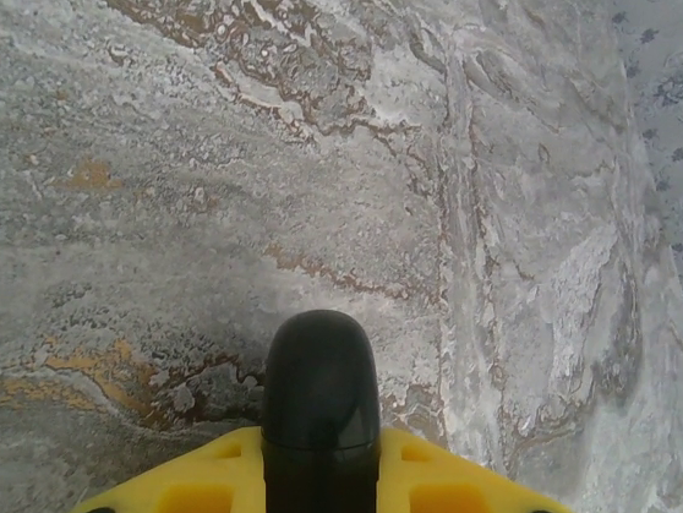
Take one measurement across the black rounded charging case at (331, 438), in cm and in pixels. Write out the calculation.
Real size: about 1.9 cm
Edges: (262, 438), (380, 438)
Apparent size = 380 - 262 = 118 px
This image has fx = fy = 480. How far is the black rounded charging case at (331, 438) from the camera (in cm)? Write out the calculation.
Distance = focal length * real size / apparent size = 480 * 1.9 / 118 = 7.7 cm
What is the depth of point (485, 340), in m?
0.187
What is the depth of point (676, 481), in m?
0.320
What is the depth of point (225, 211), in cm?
11.7
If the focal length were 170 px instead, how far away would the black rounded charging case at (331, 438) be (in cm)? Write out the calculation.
Distance = focal length * real size / apparent size = 170 * 1.9 / 118 = 2.7 cm
